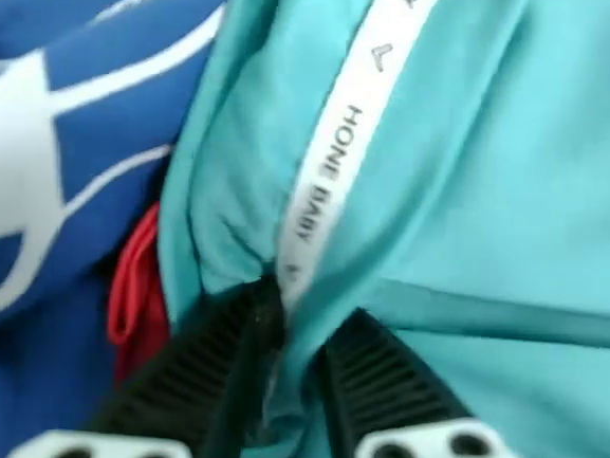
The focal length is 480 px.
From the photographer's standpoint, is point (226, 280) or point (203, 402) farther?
point (226, 280)

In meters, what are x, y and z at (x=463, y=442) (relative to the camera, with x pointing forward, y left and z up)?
(0.078, -0.026, -0.035)

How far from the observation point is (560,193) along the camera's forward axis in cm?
10.8

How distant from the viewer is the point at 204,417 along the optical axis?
8.4 centimetres

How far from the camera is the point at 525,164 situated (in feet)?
0.349

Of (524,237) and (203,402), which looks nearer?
(203,402)

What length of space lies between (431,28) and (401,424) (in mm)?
83

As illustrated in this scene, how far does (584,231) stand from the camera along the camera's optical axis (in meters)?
0.108

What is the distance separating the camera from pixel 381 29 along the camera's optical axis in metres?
0.105

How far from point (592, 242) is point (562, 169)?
0.059 feet

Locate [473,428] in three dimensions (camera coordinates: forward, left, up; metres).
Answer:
(0.078, -0.027, -0.033)

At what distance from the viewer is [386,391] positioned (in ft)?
0.294

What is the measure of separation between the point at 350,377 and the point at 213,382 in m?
0.027

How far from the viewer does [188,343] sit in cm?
10.1

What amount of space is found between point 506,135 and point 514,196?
0.044 feet

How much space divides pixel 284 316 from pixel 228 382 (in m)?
0.027

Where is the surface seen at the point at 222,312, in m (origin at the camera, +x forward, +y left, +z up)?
(0.111, 0.019, -0.019)

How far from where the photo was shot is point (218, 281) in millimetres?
118

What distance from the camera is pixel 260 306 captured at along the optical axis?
113mm

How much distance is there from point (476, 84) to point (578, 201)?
0.117ft

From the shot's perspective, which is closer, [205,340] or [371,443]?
[371,443]
